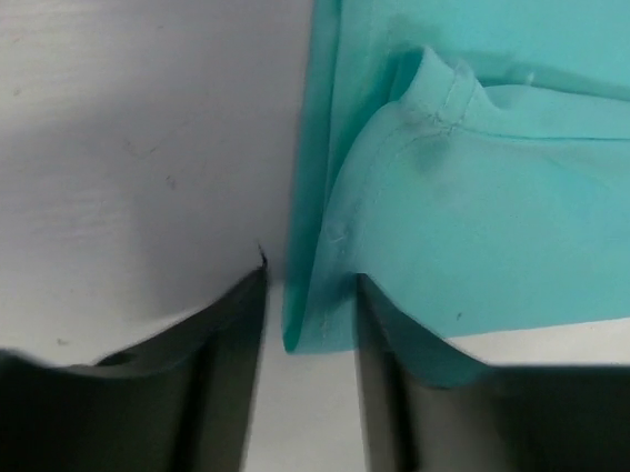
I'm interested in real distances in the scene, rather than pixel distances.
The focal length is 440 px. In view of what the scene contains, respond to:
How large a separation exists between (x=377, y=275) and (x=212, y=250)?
0.062 meters

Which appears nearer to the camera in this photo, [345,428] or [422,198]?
[422,198]

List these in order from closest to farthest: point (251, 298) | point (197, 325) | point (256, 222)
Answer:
point (197, 325)
point (251, 298)
point (256, 222)

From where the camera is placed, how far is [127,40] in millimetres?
105

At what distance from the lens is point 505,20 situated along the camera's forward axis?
0.128 m

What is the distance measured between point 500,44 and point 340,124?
5.6 centimetres

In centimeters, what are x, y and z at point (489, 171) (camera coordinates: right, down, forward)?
(6.2, -2.3, 15.2)

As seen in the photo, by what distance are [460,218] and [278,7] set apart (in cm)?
9.7

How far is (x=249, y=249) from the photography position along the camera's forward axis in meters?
0.145

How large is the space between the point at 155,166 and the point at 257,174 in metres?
0.029

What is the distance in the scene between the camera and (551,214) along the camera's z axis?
0.564 feet

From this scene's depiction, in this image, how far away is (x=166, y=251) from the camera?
13.7cm

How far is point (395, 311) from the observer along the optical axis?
106 millimetres

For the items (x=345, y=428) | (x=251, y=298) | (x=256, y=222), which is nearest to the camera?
(x=251, y=298)

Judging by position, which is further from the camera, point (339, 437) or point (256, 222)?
point (339, 437)

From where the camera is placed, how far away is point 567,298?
20.6 centimetres

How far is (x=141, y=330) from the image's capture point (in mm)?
149

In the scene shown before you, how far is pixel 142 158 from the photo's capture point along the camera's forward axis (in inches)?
4.75

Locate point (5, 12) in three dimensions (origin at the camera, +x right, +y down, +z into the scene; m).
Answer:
(-0.069, -0.050, 0.096)

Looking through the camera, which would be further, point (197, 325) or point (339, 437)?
point (339, 437)

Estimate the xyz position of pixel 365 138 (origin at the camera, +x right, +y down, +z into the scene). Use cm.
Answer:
(1.5, -3.0, 13.2)

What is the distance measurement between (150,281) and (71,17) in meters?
0.077

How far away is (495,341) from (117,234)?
6.93 inches
